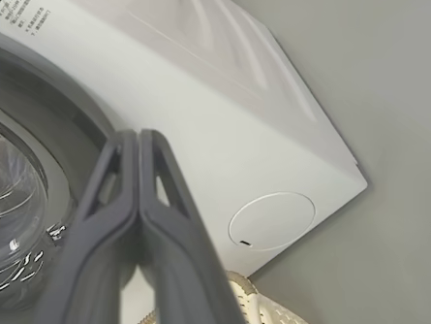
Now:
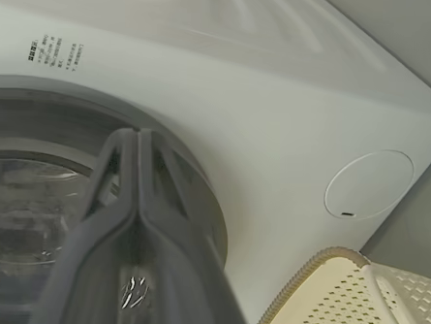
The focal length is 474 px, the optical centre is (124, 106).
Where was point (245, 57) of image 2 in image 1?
[198, 71]
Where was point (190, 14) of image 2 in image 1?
[157, 14]
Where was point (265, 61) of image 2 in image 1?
[215, 80]
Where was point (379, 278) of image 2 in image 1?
[261, 308]
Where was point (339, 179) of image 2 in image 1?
[248, 209]
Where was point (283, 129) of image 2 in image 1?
[213, 148]
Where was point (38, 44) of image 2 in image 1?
out of view
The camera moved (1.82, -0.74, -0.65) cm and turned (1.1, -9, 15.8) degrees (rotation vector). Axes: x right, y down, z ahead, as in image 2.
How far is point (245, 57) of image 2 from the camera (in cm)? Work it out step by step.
Match in image 1: (198, 71)
Lens distortion: small
With the camera's turn undone = (198, 71) rotated by (-1.1, 9, -15.8) degrees = (264, 49)
Disparity in x = 264 - 245 = 19 px
Pixels from centre = 264 - 124 = 140 px
Depth = (focal length * move right - pixels from centre * move ahead) / disparity = (474 * 1.82 - 140 * (-0.65)) / 19 = (862.68 - (-91)) / 19 = 953.68 / 19 = 50.2 cm
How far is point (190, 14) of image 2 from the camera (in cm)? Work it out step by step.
Match in image 1: (157, 14)
Lens distortion: small
With the camera's turn undone = (157, 14) rotated by (-1.1, 9, -15.8) degrees = (206, 6)
Disparity in x = 206 - 190 = 16 px
Pixels from centre = 206 - 124 = 82 px
Depth = (focal length * move right - pixels from centre * move ahead) / disparity = (474 * 1.82 - 82 * (-0.65)) / 16 = (862.68 - (-53.3)) / 16 = 915.98 / 16 = 57.2 cm
